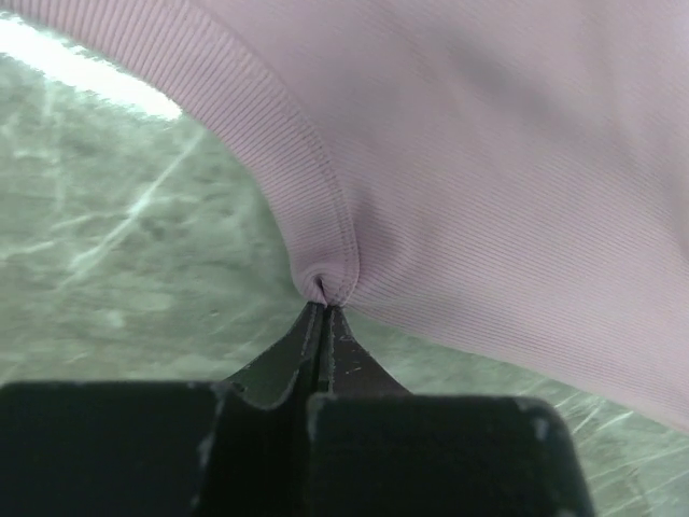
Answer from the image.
[request] Estimate the camera's range to pixel (528,22). Reply in plain English.
[reply] I'd say 118 millimeters.
[request] I need to know which of pixel (261,77) and pixel (291,388) is farther from the camera. Reply in plain English.
[reply] Farther: pixel (261,77)
[request] How far away from the viewer does pixel (592,348) sit? Reply in plain English.
[reply] 197 millimeters from the camera.
